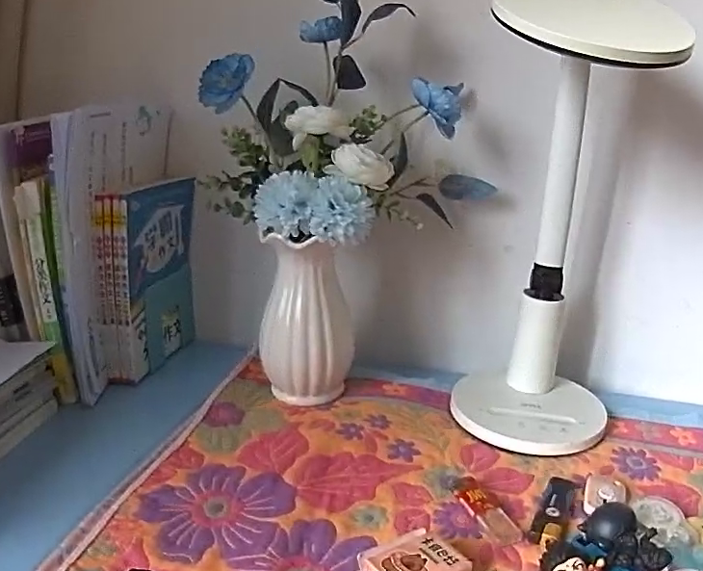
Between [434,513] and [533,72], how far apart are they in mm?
455

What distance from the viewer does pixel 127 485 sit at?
1.373 feet

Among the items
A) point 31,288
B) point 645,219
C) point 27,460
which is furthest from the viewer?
point 645,219

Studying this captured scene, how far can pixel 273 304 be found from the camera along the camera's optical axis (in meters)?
0.560

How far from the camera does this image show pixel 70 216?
1.710 feet

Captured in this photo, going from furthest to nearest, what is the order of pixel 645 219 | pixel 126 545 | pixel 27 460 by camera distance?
pixel 645 219 → pixel 27 460 → pixel 126 545

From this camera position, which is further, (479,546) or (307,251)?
(307,251)

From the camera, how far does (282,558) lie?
0.352 meters

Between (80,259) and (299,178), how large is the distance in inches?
9.20

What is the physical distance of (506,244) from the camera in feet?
2.093

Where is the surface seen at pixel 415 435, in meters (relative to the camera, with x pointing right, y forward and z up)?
(0.057, 0.515, -0.134)

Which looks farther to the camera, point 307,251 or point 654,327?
point 654,327

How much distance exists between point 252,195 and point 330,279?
11.0cm

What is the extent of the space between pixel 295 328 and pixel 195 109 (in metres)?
0.320

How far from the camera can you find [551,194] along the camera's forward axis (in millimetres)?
533

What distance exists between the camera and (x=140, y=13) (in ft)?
2.184

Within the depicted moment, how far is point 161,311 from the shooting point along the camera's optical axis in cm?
67.2

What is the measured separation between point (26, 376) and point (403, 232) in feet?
1.400

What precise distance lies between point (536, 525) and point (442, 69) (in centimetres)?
46.5

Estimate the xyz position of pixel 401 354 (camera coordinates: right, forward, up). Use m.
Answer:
(0.059, 0.700, -0.082)

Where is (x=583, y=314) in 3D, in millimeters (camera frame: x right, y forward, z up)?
(261, 637, -27)

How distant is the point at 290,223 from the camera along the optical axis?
0.508 metres

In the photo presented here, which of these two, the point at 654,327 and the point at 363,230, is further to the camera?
the point at 654,327
